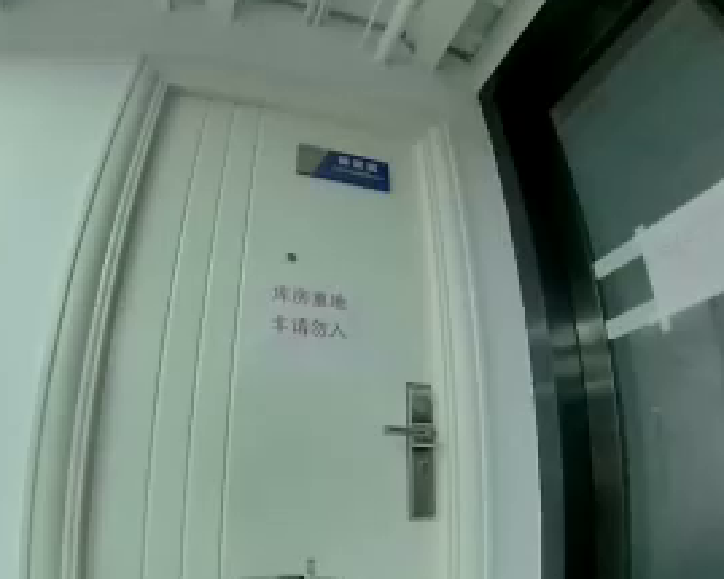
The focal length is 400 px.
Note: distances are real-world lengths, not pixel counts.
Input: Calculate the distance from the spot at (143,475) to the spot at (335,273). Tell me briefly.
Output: They're about 25.9 inches apart.
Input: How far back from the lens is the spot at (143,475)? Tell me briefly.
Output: About 27.4 inches from the camera.
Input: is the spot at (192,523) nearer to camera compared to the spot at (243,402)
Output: Yep.
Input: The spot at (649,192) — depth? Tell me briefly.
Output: Estimated at 38.2 inches.
